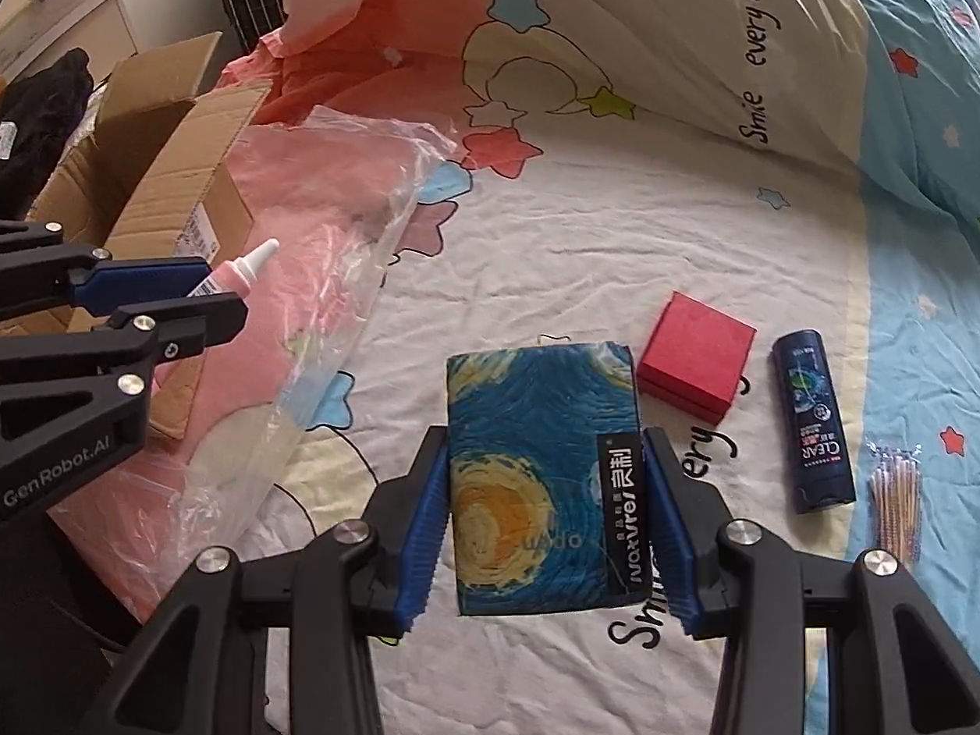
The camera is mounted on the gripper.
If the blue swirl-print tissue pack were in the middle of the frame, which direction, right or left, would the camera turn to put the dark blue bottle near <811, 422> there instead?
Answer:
Right.
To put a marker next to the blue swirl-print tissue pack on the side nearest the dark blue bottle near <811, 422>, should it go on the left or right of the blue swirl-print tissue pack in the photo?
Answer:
Right.
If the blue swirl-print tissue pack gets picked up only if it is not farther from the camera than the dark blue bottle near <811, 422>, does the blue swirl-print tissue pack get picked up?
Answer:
Yes.
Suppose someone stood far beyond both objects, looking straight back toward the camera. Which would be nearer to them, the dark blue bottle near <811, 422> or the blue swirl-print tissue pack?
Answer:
The dark blue bottle.
